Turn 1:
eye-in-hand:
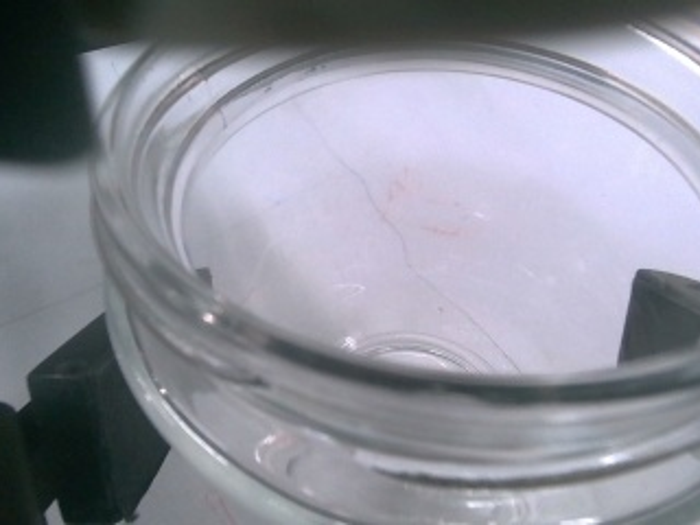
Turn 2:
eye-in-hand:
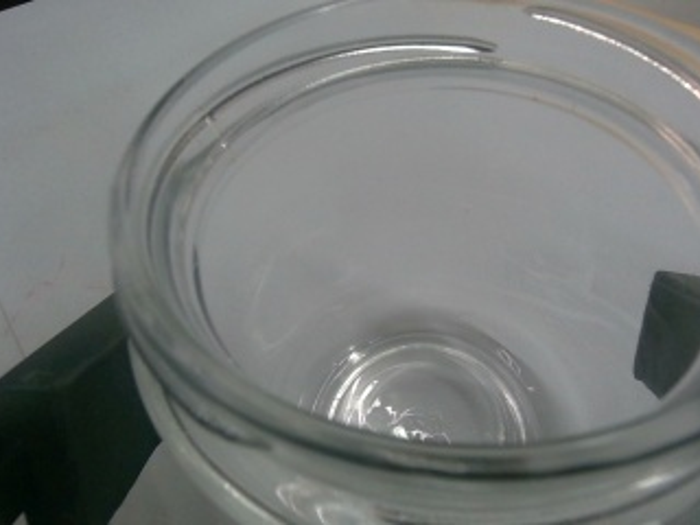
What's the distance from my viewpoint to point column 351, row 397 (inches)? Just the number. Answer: 6.0
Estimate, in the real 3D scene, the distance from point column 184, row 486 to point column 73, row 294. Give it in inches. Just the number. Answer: 3.8
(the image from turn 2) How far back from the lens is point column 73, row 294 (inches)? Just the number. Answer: 7.0
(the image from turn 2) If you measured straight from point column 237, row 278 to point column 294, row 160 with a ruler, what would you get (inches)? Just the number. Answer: 2.6
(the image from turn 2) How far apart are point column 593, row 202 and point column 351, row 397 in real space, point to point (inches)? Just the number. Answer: 5.4
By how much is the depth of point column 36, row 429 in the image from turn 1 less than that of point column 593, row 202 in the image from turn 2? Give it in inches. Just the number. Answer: 5.5
